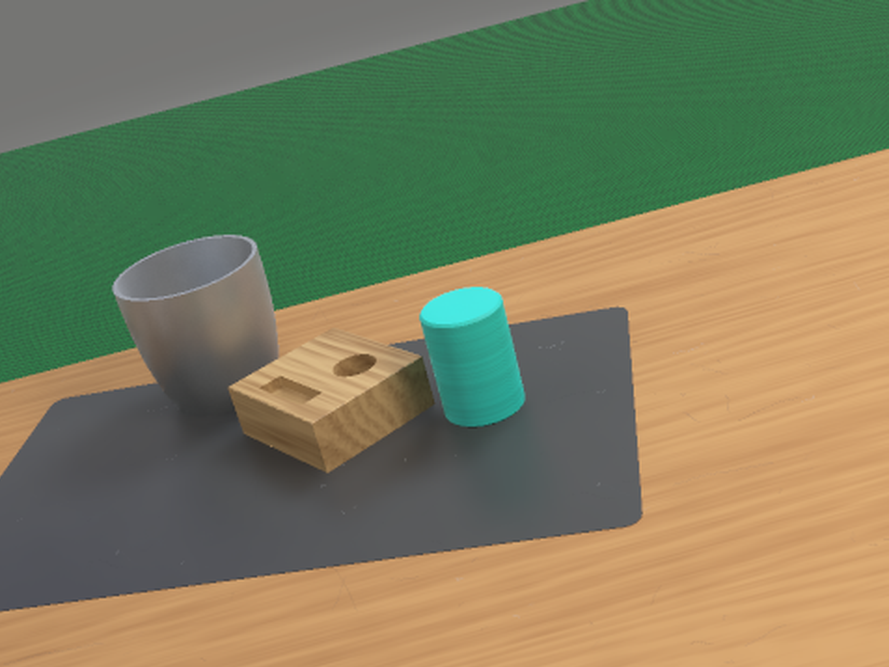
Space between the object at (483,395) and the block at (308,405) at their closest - 0.8 centimeters
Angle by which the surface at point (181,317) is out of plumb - 1 degree
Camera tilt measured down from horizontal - 25 degrees
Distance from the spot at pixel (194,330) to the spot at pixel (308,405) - 8.7 centimeters
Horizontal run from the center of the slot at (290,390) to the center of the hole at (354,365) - 3.5 centimeters
